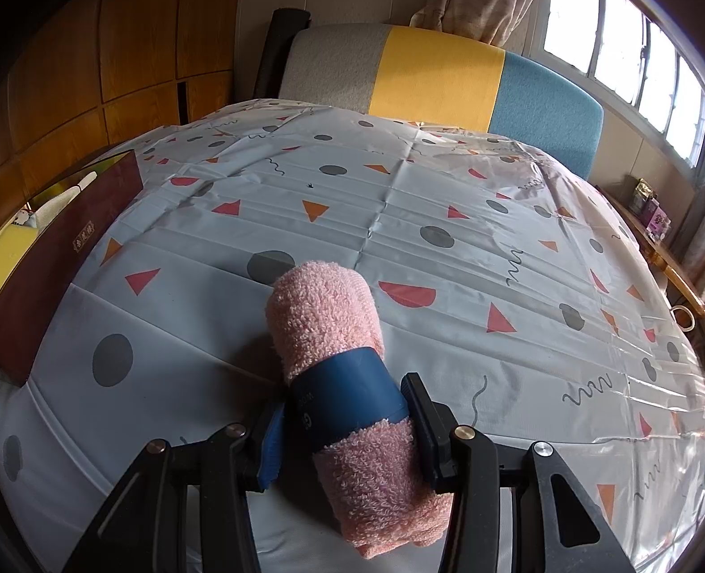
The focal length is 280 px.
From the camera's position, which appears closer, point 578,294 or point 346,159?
point 578,294

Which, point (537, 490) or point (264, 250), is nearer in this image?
point (537, 490)

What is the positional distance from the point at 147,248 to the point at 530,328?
29.3cm

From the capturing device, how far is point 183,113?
0.903 metres

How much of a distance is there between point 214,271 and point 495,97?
885 mm

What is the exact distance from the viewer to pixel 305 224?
0.682ft

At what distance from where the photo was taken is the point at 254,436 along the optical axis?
7.1 centimetres

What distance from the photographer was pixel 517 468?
0.192 ft

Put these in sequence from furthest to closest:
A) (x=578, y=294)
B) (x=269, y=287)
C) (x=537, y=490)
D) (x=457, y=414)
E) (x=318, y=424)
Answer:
(x=578, y=294), (x=269, y=287), (x=457, y=414), (x=318, y=424), (x=537, y=490)

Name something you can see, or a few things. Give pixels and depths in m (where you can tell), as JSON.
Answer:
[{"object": "patterned plastic cloth", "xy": [440, 196], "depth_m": 0.283}, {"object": "rolled pink towel", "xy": [324, 317], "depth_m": 0.106}, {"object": "blue band", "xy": [346, 392]}]

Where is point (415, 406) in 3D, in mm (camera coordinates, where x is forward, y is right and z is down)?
(88, 22, 42)

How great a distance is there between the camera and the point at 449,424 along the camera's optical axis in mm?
79

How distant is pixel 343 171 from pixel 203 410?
26.9 cm

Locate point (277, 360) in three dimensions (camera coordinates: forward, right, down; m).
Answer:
(0.126, -0.036, 0.035)

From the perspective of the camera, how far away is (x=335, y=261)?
183mm

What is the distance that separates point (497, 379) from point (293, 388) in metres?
0.114

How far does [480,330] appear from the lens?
0.158 metres

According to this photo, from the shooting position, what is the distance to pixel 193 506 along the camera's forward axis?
0.230ft
